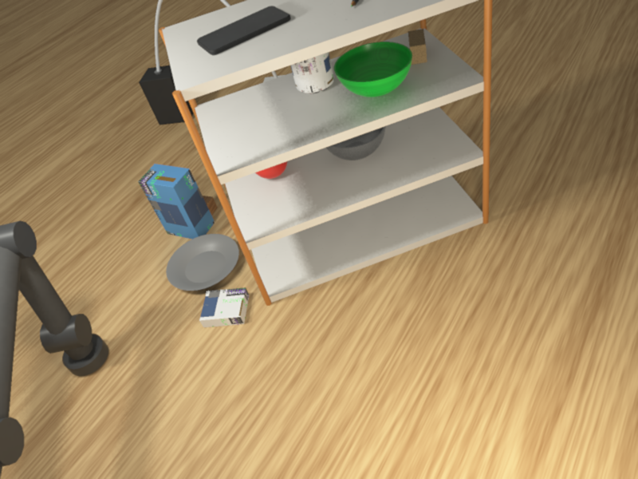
Of the bowl at (374,68) and the box at (177,200), the camera is closer to the bowl.
With point (470,161) set to zero depth, point (385,215) sits at 17.4 cm.
Measured from the camera, point (207,215) is 129.5 cm away.
The camera depth at point (332,160) is 111.2 cm.
From where the picture was taken, point (354,267) is about 111.6 cm away.
The distance of the bowl at (374,68) from point (470,161) is about 24.8 cm.
Of point (286,195) and point (136,195), the shallower in depth is point (286,195).
